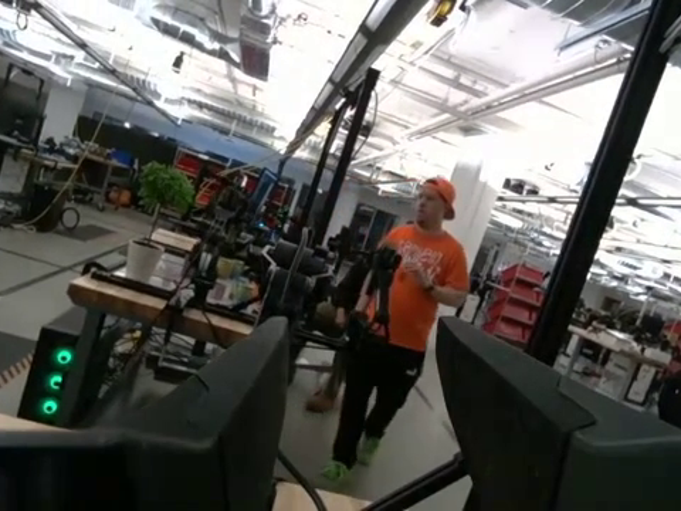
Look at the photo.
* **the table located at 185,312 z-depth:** 165 cm.
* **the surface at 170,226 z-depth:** 235 cm.
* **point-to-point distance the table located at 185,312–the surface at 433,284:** 120 cm.
